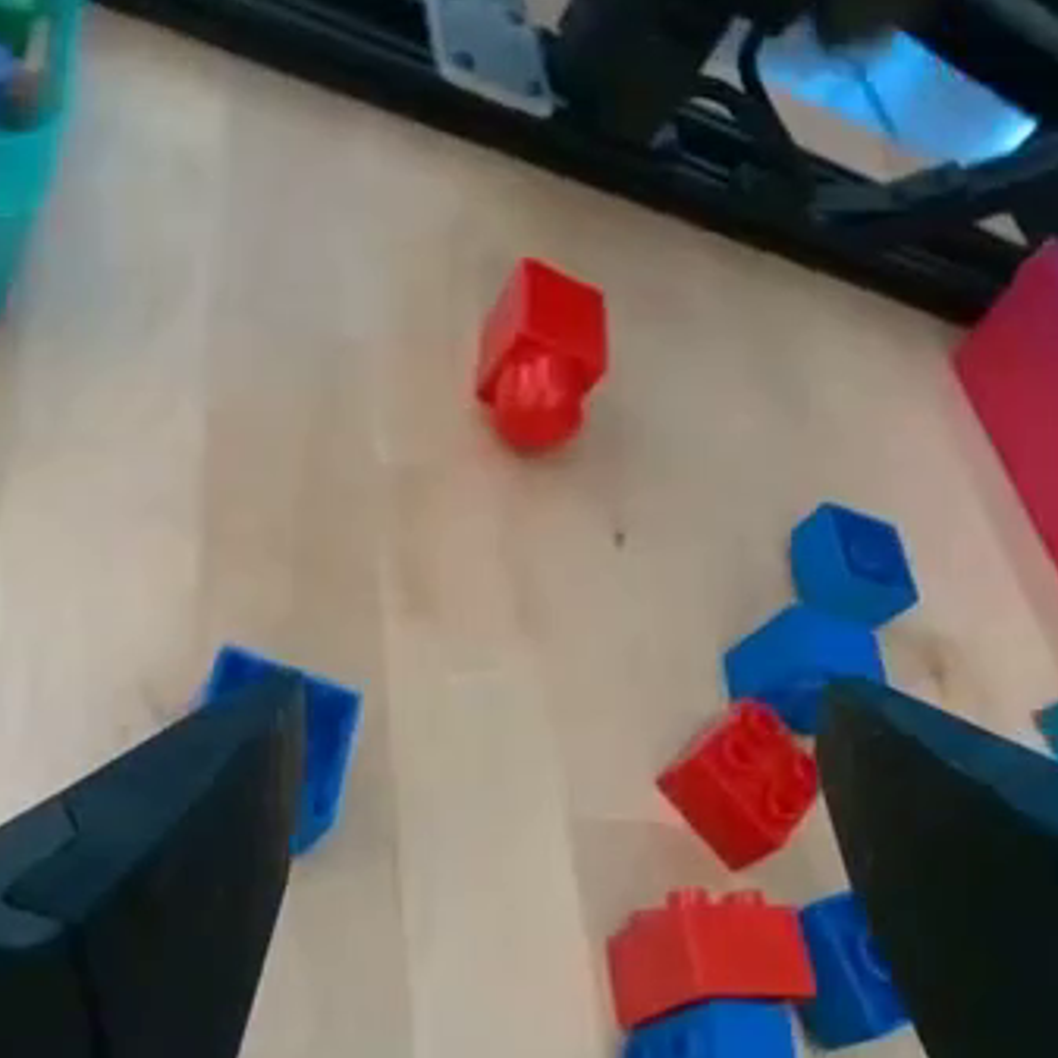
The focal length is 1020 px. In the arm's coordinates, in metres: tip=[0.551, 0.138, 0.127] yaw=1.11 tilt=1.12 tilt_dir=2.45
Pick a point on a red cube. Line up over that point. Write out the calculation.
Red cube: pixel (739, 783)
Going straight down, the gripper lands at: (264, 1041)
Gap right in the image ~ 0.108 m
Gap up in the image ~ 0.069 m
Image right, in the arm's axes = (cos(yaw), sin(yaw)) = (cos(1.11), sin(1.11)) = (0.445, 0.896)
Image up, in the arm's axes = (-sin(yaw), cos(yaw)) = (-0.896, 0.445)
Move = gap right * image right + gap up * image up = 0.108 * (0.445, 0.896) + 0.069 * (-0.896, 0.445) = (-0.014, 0.127) m
Goal = tip + move = (0.551, 0.138) + (-0.014, 0.127) = (0.537, 0.265) m
Distance to move = sqrt((-0.014)**2 + 0.127**2) = 0.128 m
Lined up already (within 0.02 m)? 0.128 >= 0.02, so no
